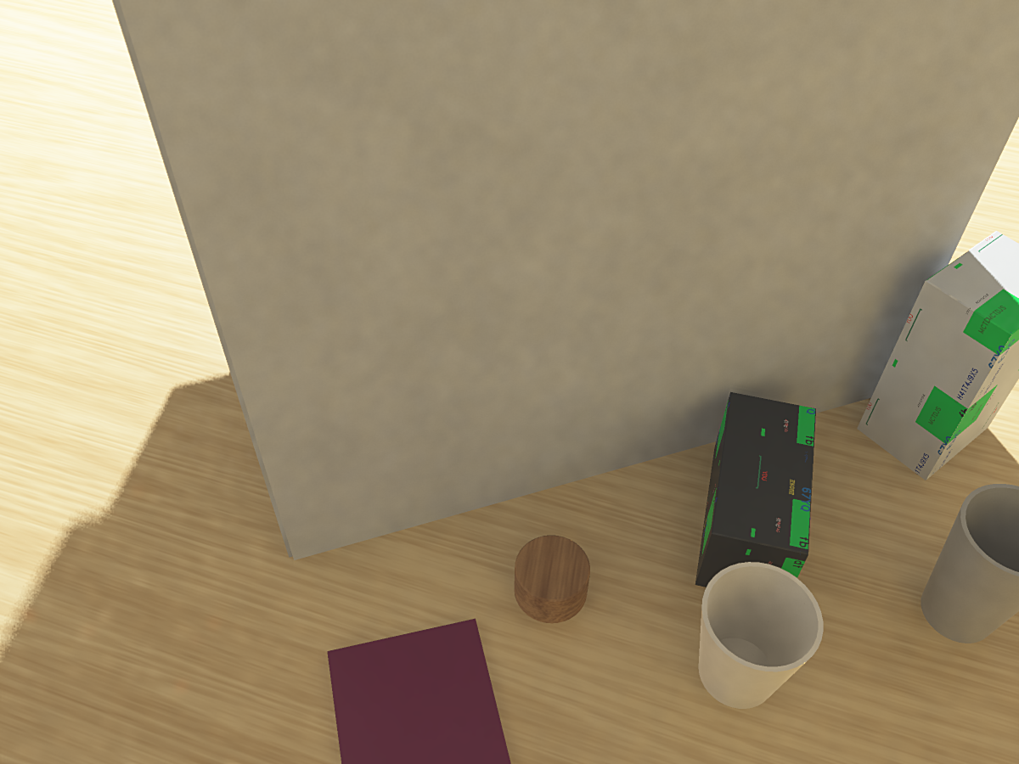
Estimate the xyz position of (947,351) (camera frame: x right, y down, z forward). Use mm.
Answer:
(304, -22, 653)

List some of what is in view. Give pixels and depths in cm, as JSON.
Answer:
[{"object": "cup", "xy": [971, 576], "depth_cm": 58.4}]

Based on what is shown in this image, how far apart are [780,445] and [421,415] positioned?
0.839 ft

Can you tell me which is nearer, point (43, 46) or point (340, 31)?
point (340, 31)

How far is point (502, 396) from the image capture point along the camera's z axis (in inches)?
24.38

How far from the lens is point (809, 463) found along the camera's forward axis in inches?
25.72

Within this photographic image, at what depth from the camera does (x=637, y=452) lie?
2.378 feet

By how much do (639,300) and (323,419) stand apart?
8.33 inches

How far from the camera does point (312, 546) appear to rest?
2.204ft

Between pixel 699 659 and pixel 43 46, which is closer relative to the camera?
pixel 699 659

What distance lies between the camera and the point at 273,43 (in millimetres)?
396

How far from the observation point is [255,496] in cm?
71.3

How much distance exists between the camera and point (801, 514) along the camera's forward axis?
2.053ft

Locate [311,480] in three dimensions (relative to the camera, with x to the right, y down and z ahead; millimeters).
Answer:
(-130, 65, 617)

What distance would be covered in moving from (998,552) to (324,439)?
45.4 centimetres

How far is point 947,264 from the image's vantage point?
2.231 feet

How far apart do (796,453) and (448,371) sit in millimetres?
257

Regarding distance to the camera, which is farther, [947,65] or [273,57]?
[947,65]
